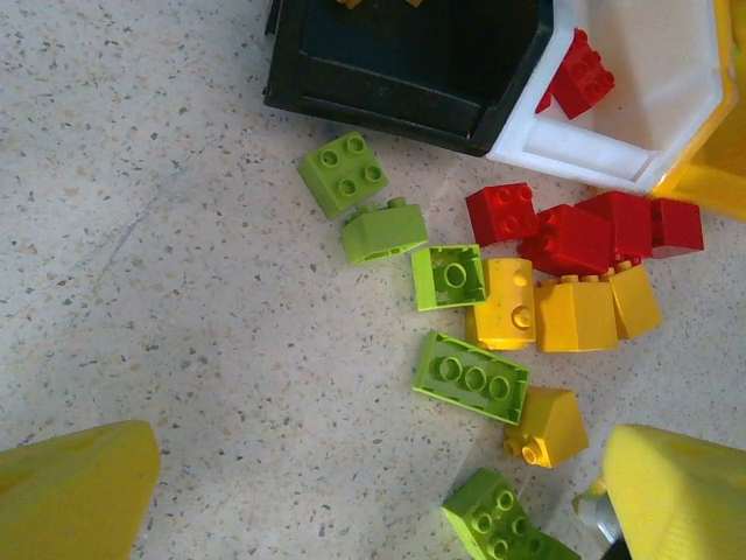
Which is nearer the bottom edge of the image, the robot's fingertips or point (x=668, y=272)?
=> the robot's fingertips
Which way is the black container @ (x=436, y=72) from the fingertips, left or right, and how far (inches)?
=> right 1.3 in
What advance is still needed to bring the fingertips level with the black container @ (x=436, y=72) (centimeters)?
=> 22.8 cm
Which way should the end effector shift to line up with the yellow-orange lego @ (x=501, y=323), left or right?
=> right
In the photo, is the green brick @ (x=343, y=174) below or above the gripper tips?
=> above
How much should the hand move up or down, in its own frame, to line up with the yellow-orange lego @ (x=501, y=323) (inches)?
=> down 2.2 in
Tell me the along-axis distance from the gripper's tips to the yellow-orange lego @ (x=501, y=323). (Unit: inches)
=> 5.3 in
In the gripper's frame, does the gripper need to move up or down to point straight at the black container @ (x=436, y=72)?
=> up
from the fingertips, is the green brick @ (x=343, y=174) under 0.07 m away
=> nope
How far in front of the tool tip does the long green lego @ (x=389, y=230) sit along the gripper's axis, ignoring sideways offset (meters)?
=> 0.133 m
